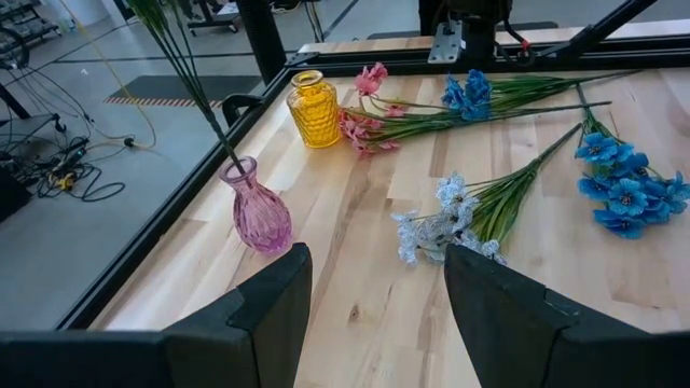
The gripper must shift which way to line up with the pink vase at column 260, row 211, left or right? left
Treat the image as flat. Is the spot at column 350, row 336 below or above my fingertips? below
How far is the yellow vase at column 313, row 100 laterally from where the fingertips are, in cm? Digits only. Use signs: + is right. -6.0
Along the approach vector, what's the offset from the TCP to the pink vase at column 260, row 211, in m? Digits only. 0.238
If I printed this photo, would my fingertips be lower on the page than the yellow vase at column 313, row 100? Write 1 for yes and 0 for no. 1
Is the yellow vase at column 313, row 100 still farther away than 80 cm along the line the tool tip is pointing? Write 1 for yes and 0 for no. 0
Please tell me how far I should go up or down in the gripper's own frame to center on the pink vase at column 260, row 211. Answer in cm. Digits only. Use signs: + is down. 8.2
